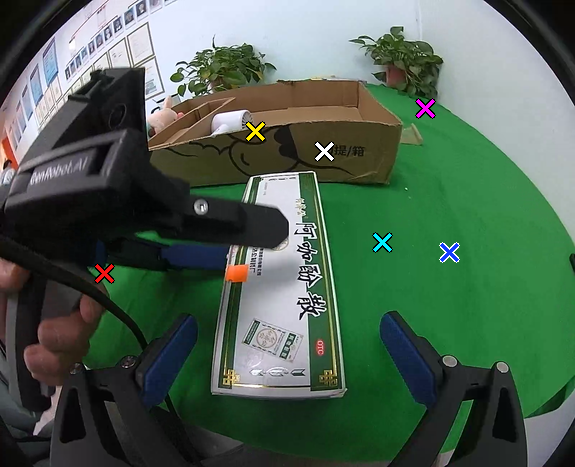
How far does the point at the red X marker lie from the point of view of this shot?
In this image, the depth of the point at the red X marker is roughly 18.9cm.
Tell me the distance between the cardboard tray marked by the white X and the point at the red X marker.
Measured in 3D, the distance from the cardboard tray marked by the white X to the point at the red X marker is 28.0cm.
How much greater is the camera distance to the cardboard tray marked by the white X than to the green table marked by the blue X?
The cardboard tray marked by the white X is more remote from the camera than the green table marked by the blue X by 4.7cm.
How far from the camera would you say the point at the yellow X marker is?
The camera sees the point at the yellow X marker at a depth of 20.0cm.
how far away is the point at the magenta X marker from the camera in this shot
From the lens, the point at the magenta X marker is about 53.5cm away.
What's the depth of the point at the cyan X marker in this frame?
The distance from the camera to the point at the cyan X marker is 18.0cm.
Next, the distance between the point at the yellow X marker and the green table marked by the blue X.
The direct distance between the point at the yellow X marker and the green table marked by the blue X works out to 22.2cm.
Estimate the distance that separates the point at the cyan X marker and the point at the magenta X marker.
Measured in 3D, the distance from the point at the cyan X marker to the point at the magenta X marker is 71.1cm.
